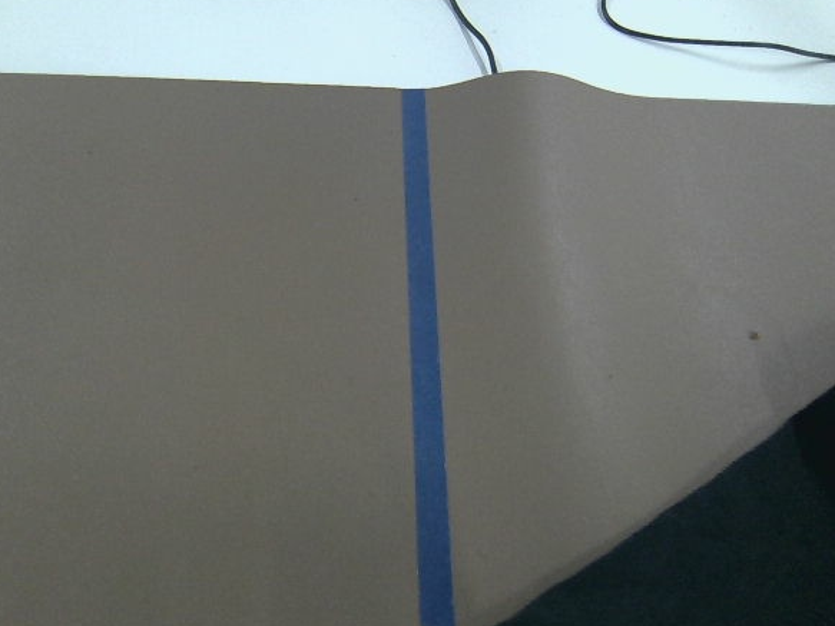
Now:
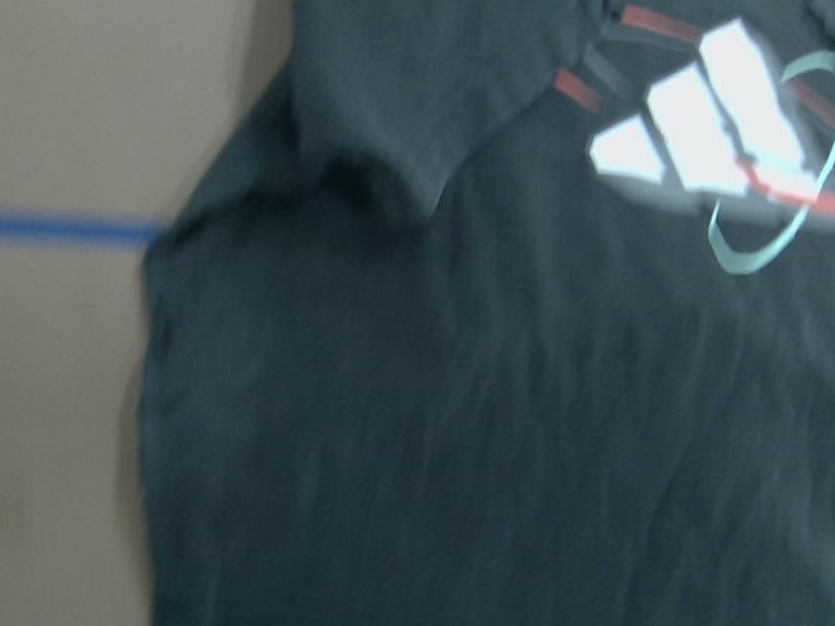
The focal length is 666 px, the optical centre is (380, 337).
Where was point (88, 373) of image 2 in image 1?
out of view
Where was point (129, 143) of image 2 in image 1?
out of view
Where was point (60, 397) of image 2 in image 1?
out of view
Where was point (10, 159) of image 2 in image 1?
out of view
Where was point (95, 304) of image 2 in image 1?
out of view
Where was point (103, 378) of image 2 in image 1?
out of view
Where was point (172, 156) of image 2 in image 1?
out of view
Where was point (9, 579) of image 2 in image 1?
out of view
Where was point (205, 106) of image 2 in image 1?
out of view
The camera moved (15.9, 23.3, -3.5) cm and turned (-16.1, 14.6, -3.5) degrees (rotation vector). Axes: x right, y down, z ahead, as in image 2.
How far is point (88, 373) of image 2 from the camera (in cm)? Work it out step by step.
Match in image 1: out of view, so can't triangulate
Estimated depth ≈ 23.2 cm
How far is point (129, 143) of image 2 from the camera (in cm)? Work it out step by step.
Match in image 1: out of view, so can't triangulate
Estimated depth ≈ 25.1 cm
